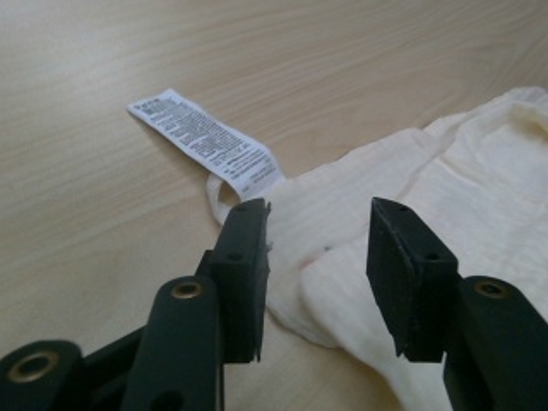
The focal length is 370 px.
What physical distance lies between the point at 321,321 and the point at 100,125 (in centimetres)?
14.2

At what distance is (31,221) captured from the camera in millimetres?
151

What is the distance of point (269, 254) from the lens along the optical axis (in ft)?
0.54

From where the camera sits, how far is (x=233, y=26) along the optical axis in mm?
263

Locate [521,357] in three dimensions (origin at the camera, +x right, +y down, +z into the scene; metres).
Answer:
(0.036, 0.022, 0.052)

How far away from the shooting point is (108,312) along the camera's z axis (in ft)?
0.45

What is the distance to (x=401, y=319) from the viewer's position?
79 mm

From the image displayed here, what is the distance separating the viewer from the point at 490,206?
0.20m

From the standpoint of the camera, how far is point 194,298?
0.07 m

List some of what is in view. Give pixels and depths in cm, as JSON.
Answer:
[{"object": "label", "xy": [206, 142], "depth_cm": 19.3}, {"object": "cloth", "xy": [500, 223], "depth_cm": 19.9}]

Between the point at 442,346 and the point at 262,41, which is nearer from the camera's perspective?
the point at 442,346

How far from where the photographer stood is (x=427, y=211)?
0.19 metres

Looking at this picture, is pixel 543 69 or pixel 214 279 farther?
pixel 543 69

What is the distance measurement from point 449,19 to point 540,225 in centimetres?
23.2

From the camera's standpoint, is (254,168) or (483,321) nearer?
(483,321)

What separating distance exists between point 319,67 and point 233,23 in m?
0.07

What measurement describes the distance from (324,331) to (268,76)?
0.16m

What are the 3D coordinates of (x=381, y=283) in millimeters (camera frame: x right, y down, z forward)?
(27, 20, 93)
